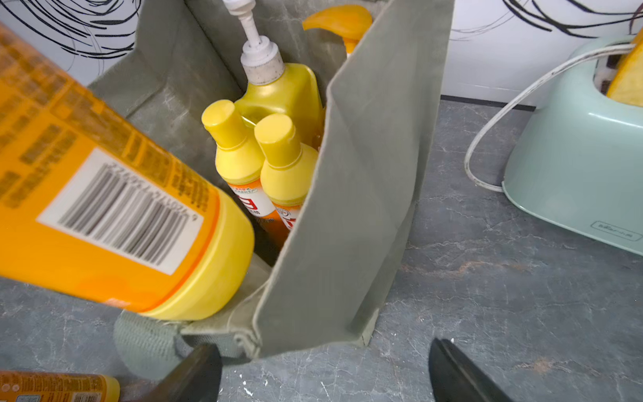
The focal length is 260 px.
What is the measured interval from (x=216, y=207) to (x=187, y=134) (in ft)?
0.540

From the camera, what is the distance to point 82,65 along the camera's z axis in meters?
0.598

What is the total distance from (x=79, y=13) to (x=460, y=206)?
84.0cm

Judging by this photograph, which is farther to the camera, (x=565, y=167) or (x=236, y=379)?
(x=236, y=379)

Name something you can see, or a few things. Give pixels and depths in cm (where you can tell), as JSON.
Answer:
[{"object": "grey-green shopping bag", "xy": [366, 180]}, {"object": "small orange dish soap bottle", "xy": [89, 213], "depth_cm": 7.9}]

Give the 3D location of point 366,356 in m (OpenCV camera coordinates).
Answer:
(0.053, 0.171, 0.308)

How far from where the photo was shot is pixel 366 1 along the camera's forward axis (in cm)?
18.8

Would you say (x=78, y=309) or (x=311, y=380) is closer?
(x=311, y=380)

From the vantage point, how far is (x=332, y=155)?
119mm

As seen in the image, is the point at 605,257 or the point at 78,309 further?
the point at 78,309

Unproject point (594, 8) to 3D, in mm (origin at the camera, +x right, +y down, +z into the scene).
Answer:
(367, -241, 352)

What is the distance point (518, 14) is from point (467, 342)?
1.448ft

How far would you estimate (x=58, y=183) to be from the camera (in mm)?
72

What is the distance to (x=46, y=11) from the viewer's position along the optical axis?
532 millimetres

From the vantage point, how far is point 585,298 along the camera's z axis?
293mm

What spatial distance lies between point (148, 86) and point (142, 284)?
17.8 cm

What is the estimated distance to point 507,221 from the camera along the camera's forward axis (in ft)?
1.165

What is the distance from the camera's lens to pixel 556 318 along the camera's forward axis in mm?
289
